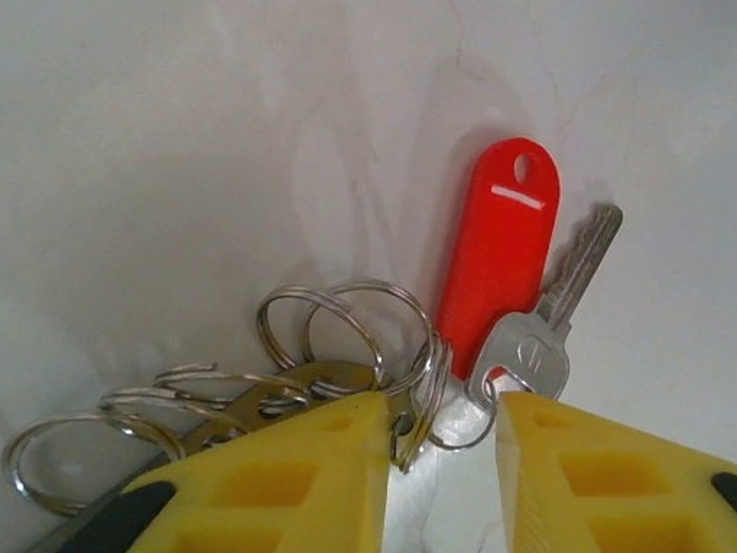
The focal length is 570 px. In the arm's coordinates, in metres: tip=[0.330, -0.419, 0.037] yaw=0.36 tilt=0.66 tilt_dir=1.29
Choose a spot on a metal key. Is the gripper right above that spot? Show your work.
Metal key: pixel (525, 345)
Where the gripper would land: (415, 401)
Gap right in the picture ≈ 0.023 m
Gap up in the picture ≈ 0.008 m
Picture right, in the arm's axes = (cos(yaw), sin(yaw)) = (cos(0.36), sin(0.36)) = (0.936, 0.352)
Picture up, in the arm's axes = (-sin(yaw), cos(yaw)) = (-0.352, 0.936)
Move = gap right * picture right + gap up * picture up = 0.023 * (0.936, 0.352) + 0.008 * (-0.352, 0.936) = (0.019, 0.016) m
Goal = tip + move = (0.330, -0.419) + (0.019, 0.016) = (0.349, -0.403) m
Length of the move = sqrt(0.019^2 + 0.016^2) = 0.025 m
Lined up (within 0.02 m)? 0.025 >= 0.02, so no
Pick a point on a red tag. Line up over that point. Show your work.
Red tag: pixel (512, 198)
Where the gripper would land: (415, 401)
Gap right in the picture ≈ 0.019 m
Gap up in the picture ≈ 0.038 m
Picture right, in the arm's axes = (cos(yaw), sin(yaw)) = (cos(0.36), sin(0.36)) = (0.936, 0.352)
Picture up, in the arm's axes = (-sin(yaw), cos(yaw)) = (-0.352, 0.936)
Move = gap right * picture right + gap up * picture up = 0.019 * (0.936, 0.352) + 0.038 * (-0.352, 0.936) = (0.004, 0.042) m
Goal = tip + move = (0.330, -0.419) + (0.004, 0.042) = (0.334, -0.377) m
Length of the move = sqrt(0.004^2 + 0.042^2) = 0.042 m
Lined up to begin with (within 0.02 m)? 0.042 >= 0.02, so no
